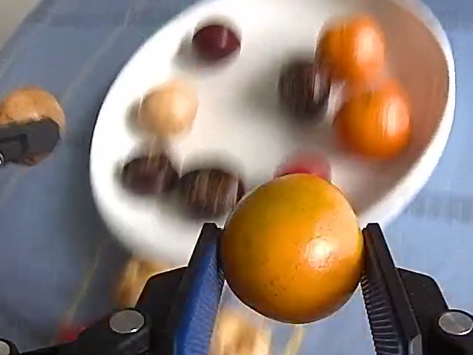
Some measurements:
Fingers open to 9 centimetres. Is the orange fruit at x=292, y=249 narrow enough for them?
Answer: yes
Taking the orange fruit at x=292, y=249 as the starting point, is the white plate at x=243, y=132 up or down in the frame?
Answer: up
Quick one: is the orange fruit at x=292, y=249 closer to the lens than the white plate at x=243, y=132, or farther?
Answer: closer
